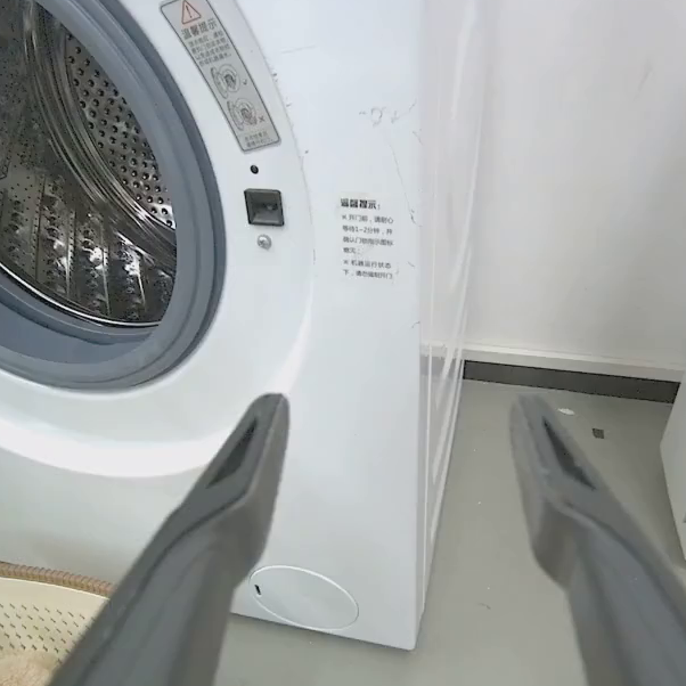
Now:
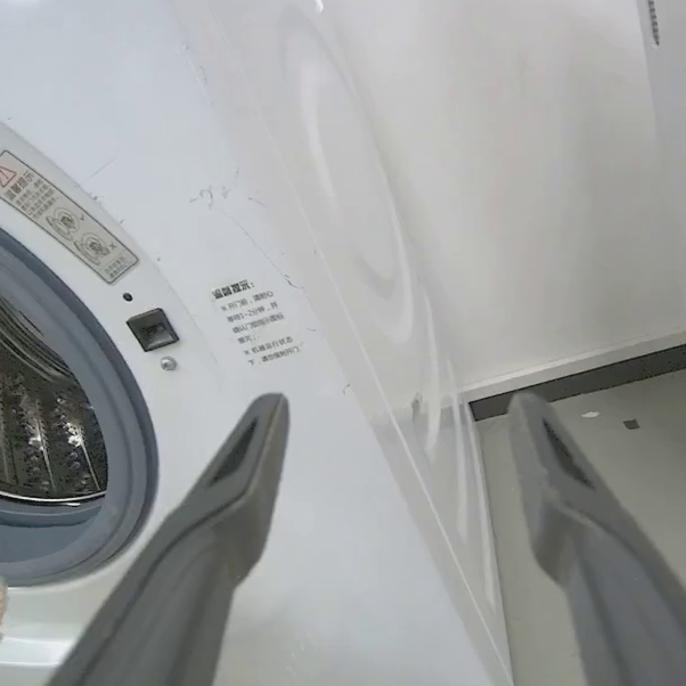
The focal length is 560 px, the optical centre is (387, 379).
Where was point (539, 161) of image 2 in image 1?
[624, 166]
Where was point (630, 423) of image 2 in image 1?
[597, 431]
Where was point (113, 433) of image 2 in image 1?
[187, 282]
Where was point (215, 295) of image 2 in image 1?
[342, 203]
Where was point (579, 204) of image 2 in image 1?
[641, 221]
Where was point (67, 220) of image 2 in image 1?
[230, 79]
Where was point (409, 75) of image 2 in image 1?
[542, 34]
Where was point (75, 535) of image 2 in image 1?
[103, 356]
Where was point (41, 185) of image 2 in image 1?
[220, 37]
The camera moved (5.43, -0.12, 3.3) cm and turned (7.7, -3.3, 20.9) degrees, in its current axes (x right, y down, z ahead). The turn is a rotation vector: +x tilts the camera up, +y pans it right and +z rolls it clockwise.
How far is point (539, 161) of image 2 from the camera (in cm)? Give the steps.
Same point in image 1: (624, 166)
Lens distortion: small
With the camera's turn undone = (624, 166) rotated by (-7.7, 3.3, -20.9) degrees = (573, 170)
Disparity in x = 573 − 539 = 34 px
Pixels from centre = 573 − 387 = 186 px
Depth = (focal length × move right − pixels from centre × move ahead) ÷ disparity = (560 × 5.43 − 186 × 3.3) ÷ 34 = (3040.8 − 613.8) ÷ 34 = 2427 ÷ 34 = 71.4 cm
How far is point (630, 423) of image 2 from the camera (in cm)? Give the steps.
Same point in image 1: (597, 431)
Lens distortion: small
With the camera's turn undone = (597, 431) rotated by (-7.7, 3.3, -20.9) degrees = (656, 421)
Disparity in x = 656 − 630 = 26 px
Pixels from centre = 656 − 387 = 269 px
Depth = (focal length × move right − pixels from centre × move ahead) ÷ disparity = (560 × 5.43 − 269 × 3.3) ÷ 26 = (3040.8 − 887.7) ÷ 26 = 2153.1 ÷ 26 = 82.8 cm
